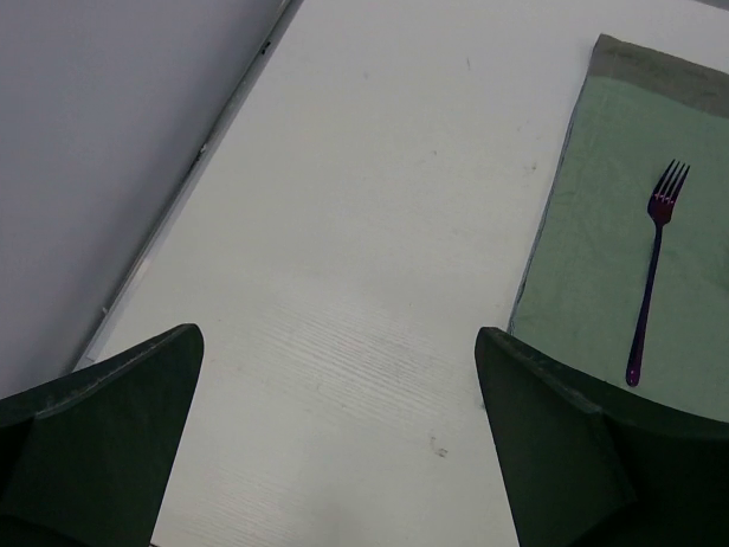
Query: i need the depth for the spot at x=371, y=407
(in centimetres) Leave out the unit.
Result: 36.5
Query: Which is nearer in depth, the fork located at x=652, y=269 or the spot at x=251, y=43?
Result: fork located at x=652, y=269
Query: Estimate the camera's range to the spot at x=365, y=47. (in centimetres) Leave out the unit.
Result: 48.4
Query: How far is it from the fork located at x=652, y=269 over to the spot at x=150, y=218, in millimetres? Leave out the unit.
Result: 458
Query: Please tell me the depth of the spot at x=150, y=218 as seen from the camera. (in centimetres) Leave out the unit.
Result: 43.3
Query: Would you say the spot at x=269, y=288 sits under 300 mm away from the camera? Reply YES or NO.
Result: NO
